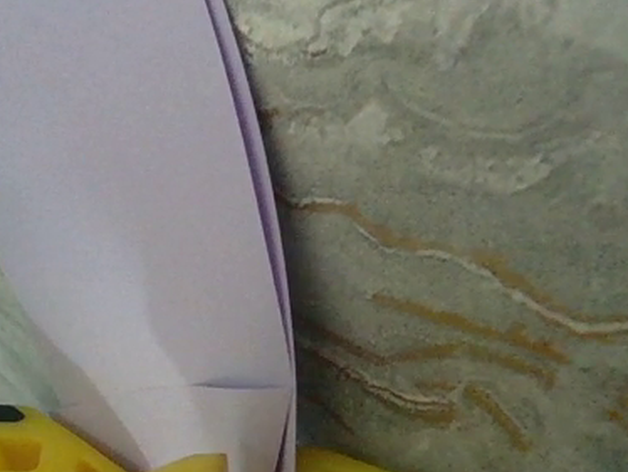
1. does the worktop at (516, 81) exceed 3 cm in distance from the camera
yep
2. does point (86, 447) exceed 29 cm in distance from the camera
nope
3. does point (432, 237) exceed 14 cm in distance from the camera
nope
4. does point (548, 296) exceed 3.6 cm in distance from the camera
yep
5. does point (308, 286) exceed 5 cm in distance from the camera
yep
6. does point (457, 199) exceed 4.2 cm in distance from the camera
yep
